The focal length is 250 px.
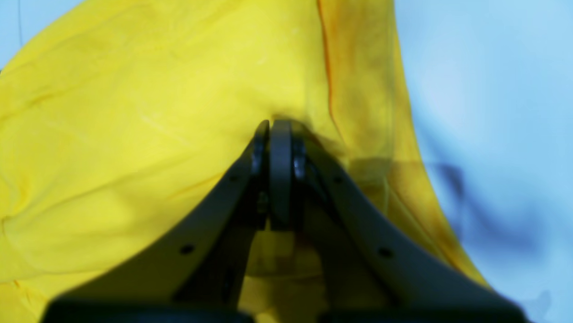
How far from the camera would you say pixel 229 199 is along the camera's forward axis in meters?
0.075

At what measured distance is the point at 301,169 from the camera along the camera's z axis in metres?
0.090

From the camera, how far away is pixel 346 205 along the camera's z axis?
72 mm

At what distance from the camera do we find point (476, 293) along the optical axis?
47 mm

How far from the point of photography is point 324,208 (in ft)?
0.262

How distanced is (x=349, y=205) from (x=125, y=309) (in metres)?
0.056

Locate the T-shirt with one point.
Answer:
[129,111]

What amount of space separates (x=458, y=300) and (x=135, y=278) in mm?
61

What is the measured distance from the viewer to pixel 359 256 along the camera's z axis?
59mm

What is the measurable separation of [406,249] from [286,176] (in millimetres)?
43

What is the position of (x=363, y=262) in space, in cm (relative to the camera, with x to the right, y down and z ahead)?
(1.7, 2.3, 5.6)

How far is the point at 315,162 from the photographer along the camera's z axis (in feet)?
0.294

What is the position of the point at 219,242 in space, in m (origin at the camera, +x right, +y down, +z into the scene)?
(-0.016, 0.020, 0.061)

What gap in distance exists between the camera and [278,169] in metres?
0.088
